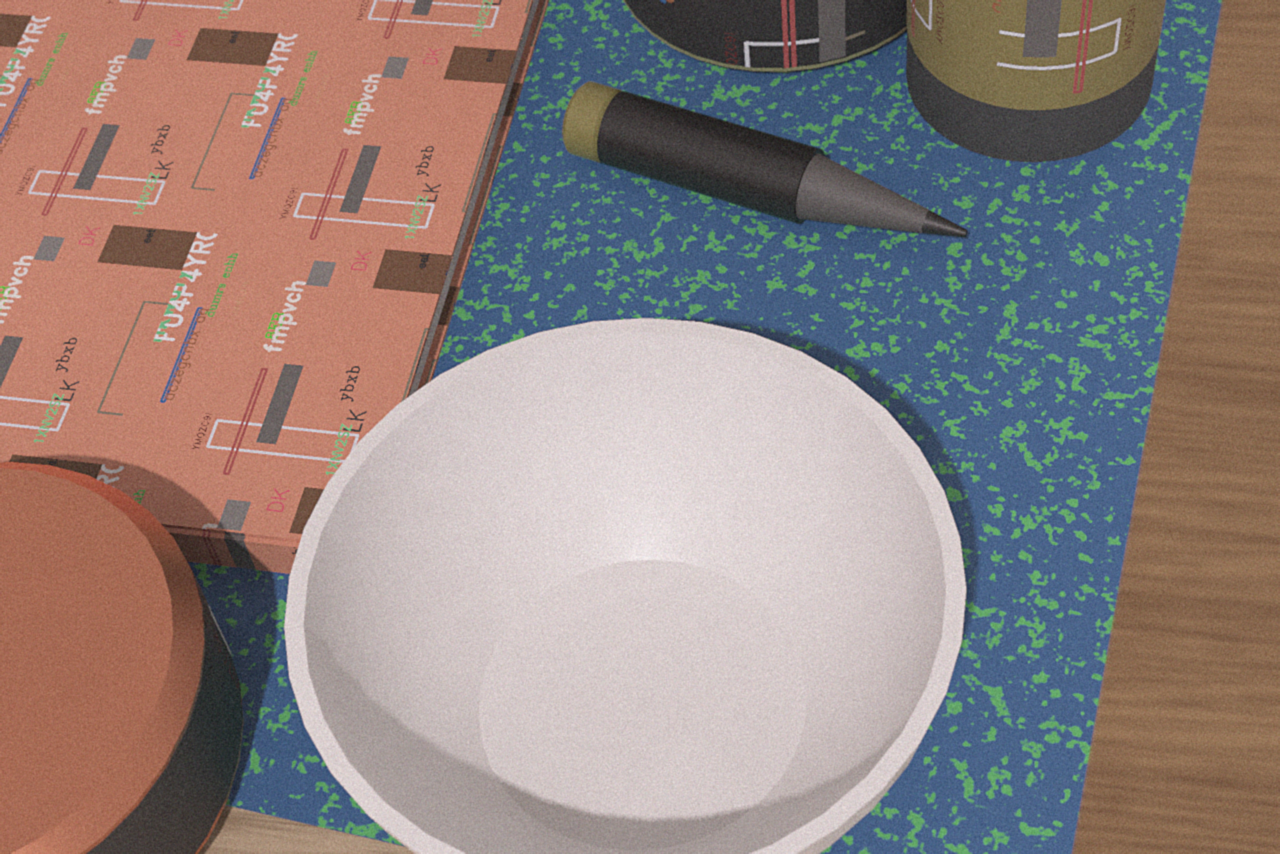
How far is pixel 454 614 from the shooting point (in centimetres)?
36.5

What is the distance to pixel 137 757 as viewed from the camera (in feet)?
1.074

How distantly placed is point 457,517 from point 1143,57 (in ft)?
0.547

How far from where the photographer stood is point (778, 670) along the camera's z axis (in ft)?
1.182

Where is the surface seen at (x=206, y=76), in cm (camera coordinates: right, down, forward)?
(-9.2, -7.5, 45.0)

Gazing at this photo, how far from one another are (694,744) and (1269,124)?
3.436 feet

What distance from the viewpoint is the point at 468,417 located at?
0.362 meters

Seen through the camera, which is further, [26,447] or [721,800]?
[26,447]

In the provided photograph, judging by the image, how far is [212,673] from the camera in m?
0.346

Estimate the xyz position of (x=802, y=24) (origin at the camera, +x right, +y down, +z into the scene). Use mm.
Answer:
(33, -83, 435)

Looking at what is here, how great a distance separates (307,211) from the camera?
425mm

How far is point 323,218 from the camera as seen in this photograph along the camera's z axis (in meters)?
0.423

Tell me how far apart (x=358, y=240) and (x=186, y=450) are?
0.057 m

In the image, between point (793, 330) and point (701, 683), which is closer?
point (701, 683)

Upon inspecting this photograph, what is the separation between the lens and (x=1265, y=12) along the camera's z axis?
4.456ft

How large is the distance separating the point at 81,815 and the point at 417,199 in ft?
0.498
